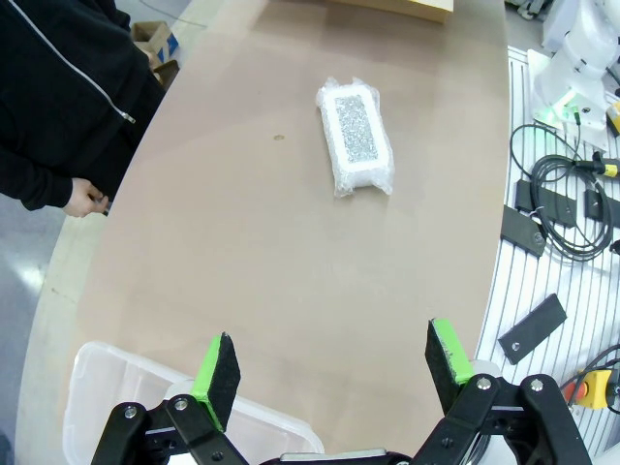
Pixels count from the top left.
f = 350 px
> What is the depth value of pixel (380, 16)?
57.9 cm
> Pixel (488, 396) is how far from the camera?
8.4 cm
> Looking at this photo, what's the depth of pixel (230, 252)?
48.7 cm
